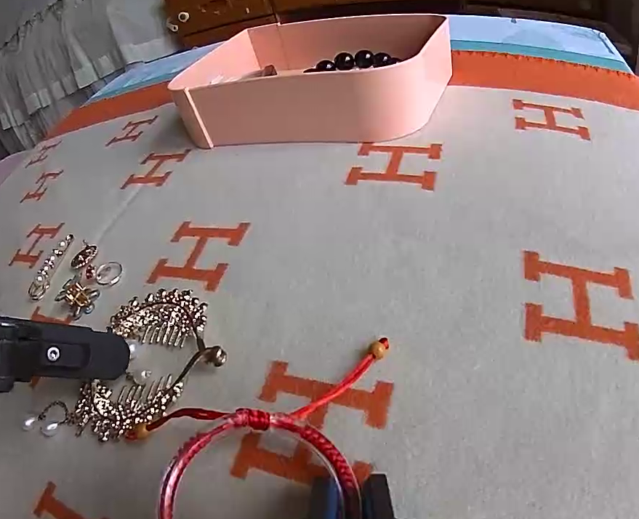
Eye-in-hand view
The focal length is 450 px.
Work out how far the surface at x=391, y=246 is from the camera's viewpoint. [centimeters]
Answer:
18.9 centimeters
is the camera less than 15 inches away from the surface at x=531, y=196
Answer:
Yes
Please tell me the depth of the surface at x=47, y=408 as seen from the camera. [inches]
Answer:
6.9 inches
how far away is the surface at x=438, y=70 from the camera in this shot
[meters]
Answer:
0.266 meters
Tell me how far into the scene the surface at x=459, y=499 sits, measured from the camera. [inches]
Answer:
4.3 inches
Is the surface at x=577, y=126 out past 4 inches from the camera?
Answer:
Yes
